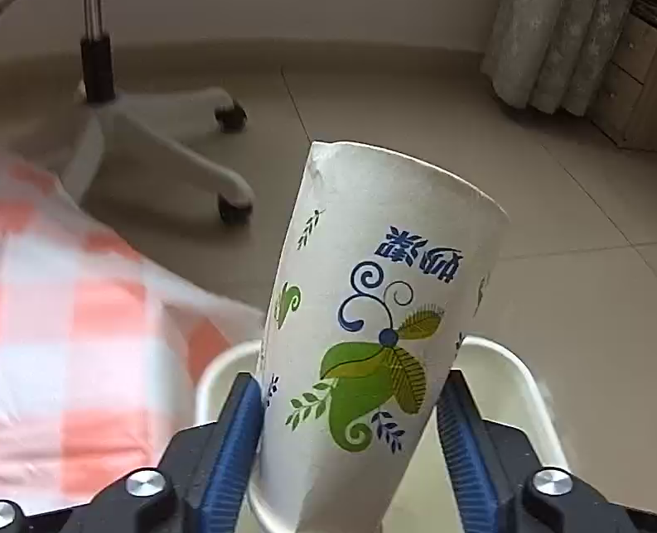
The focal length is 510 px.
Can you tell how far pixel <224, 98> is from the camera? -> 100 cm
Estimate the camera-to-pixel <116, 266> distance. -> 39 cm
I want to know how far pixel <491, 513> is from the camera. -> 7 cm
